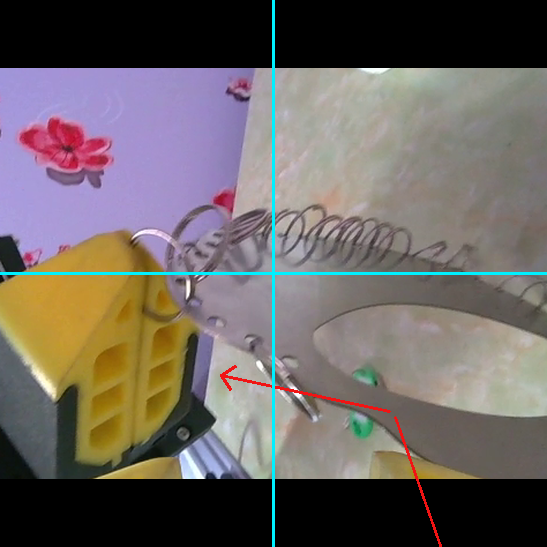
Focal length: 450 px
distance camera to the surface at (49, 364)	4.0 in.
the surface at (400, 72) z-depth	13.1 in.
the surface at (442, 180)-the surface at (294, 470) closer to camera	The surface at (442, 180).
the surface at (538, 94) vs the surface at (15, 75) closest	The surface at (538, 94).
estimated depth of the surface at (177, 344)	5.2 in.
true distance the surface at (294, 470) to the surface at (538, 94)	12.6 in.
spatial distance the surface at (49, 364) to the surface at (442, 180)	9.8 in.
